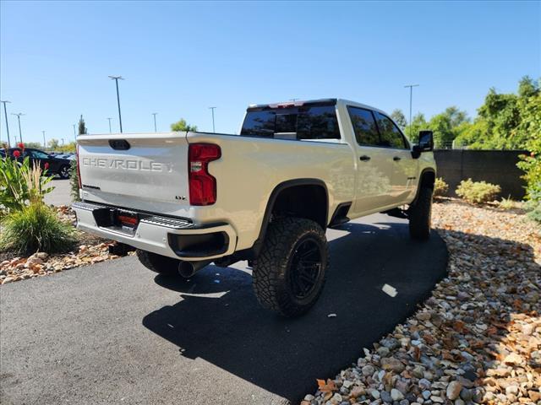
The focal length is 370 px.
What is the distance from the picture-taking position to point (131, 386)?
2410mm

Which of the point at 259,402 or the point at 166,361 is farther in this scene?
the point at 166,361

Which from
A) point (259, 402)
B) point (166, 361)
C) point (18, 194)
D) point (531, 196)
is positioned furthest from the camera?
point (531, 196)

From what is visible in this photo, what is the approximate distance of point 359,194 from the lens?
413 cm

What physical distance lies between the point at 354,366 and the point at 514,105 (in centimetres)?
2617

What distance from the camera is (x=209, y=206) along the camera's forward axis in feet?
8.05

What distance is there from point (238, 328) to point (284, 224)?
99 centimetres

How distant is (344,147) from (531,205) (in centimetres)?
536

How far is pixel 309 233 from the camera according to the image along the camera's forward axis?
3.23 meters

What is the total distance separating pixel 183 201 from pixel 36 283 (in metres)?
2.84

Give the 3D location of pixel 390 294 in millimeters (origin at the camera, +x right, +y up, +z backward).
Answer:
(1284, -978, -3902)

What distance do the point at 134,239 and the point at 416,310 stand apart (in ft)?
8.74

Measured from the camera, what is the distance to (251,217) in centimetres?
274

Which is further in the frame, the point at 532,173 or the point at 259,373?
the point at 532,173

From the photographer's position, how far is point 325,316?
11.1ft

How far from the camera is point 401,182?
5.09 meters

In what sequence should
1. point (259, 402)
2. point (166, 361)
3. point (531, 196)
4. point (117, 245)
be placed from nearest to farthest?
point (259, 402) → point (166, 361) → point (117, 245) → point (531, 196)

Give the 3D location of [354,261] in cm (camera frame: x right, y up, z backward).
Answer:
(114, -81, -498)

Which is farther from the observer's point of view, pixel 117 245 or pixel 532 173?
pixel 532 173

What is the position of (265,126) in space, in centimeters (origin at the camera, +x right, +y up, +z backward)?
(-7, 98, -468)

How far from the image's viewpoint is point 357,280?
14.1 ft

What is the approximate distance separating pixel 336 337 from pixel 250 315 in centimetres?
84

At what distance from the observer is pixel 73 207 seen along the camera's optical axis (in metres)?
3.37
